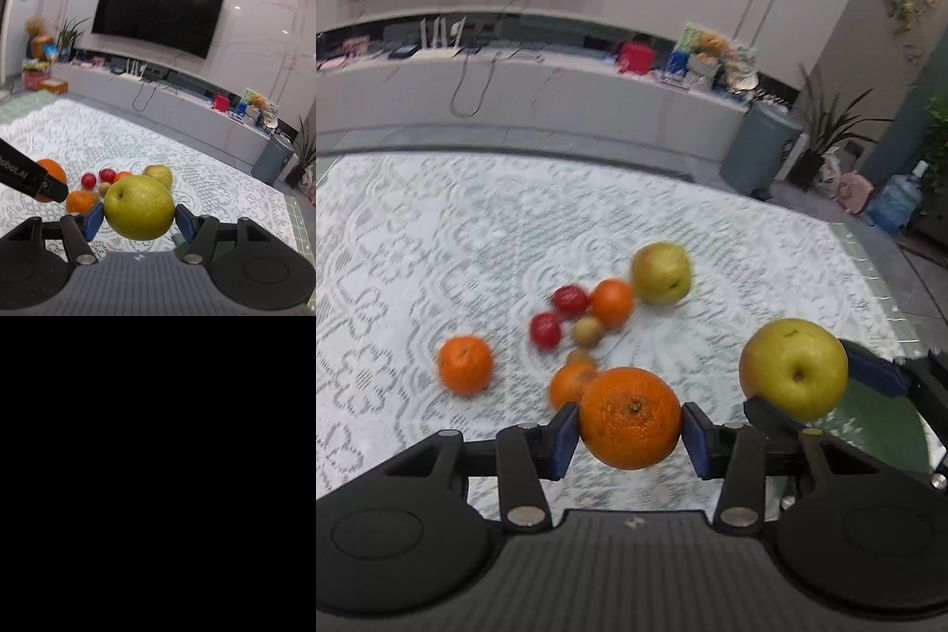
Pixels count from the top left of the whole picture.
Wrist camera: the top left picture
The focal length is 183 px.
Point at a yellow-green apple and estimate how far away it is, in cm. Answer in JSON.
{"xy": [139, 211], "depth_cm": 12.2}
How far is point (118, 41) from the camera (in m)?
1.602
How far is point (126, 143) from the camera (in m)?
0.498
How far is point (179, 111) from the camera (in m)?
1.527
